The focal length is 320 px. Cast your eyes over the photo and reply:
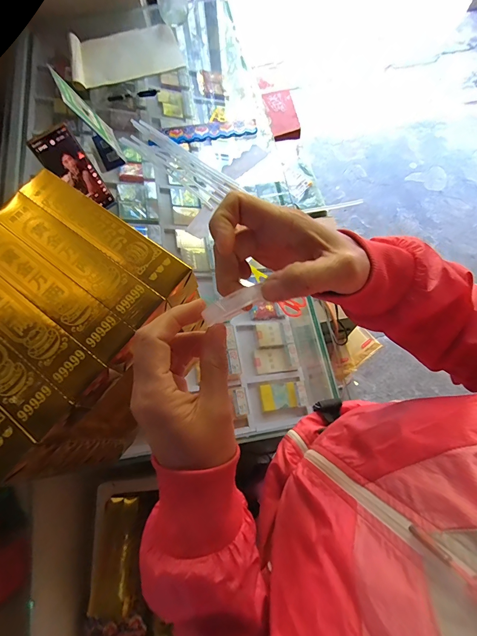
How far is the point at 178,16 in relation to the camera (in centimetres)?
82.3

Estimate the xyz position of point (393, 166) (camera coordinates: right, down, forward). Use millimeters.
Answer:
(772, -757, 1604)

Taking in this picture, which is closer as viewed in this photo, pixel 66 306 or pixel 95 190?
pixel 66 306

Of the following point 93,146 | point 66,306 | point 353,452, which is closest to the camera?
point 353,452

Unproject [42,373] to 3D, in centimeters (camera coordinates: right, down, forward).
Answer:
(-18.3, 5.2, 30.0)

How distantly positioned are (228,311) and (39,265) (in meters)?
0.25

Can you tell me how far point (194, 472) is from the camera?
8.08 inches

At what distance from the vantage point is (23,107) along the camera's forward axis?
0.81m

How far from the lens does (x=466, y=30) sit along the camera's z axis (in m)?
1.84

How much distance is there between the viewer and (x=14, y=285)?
0.33 m

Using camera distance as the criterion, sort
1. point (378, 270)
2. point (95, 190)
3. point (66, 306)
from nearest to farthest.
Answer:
point (378, 270) → point (66, 306) → point (95, 190)

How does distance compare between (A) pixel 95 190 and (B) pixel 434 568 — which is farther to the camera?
(A) pixel 95 190

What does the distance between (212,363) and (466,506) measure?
167 millimetres

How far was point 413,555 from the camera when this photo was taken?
0.18 metres

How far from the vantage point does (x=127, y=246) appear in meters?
0.34

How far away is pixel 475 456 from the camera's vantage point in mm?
190

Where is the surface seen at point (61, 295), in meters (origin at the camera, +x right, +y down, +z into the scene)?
(-0.181, -0.023, 0.329)

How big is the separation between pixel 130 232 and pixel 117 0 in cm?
93.8

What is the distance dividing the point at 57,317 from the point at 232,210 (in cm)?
21.7

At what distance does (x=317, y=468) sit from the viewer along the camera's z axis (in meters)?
0.29

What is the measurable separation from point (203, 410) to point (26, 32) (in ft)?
3.91

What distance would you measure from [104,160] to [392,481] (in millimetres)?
778

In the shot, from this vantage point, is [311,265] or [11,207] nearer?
[311,265]
